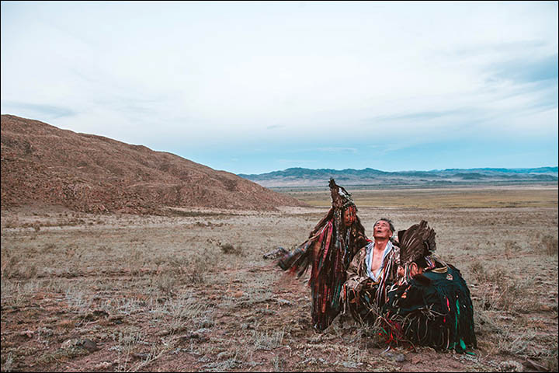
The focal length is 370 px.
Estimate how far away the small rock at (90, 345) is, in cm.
403.5
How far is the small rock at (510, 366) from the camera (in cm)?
339.6
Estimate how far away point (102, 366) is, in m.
3.551
